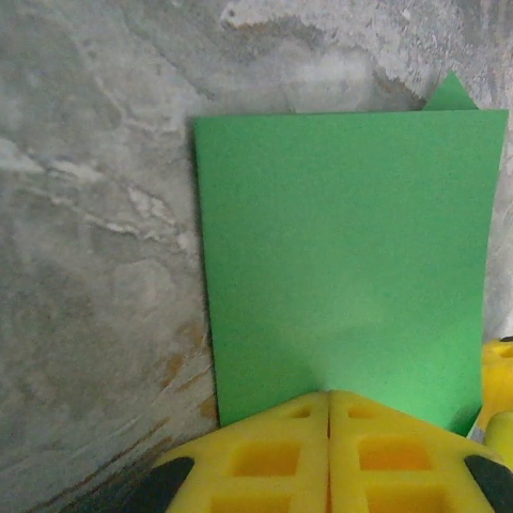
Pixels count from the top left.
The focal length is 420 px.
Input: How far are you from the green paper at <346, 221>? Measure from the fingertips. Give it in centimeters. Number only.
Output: 4
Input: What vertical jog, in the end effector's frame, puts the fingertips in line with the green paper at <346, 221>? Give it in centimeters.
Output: up: 4
